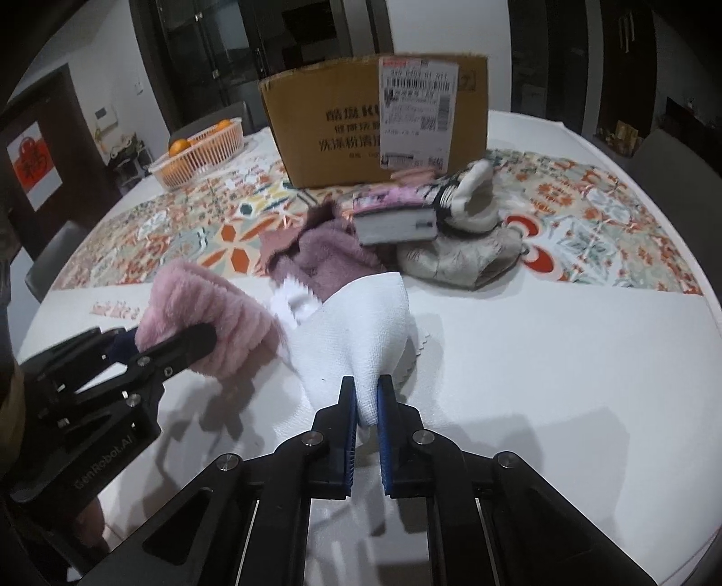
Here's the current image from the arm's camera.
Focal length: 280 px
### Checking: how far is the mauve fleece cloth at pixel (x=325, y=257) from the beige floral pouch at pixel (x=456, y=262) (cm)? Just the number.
9.3

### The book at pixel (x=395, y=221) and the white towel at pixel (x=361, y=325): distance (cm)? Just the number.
7.6

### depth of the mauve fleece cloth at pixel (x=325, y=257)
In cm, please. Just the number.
20.1

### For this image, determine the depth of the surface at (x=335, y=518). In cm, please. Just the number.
11.4

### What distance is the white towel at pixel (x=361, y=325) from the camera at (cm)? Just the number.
13.2

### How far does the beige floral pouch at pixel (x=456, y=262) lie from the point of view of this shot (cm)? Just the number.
17.5

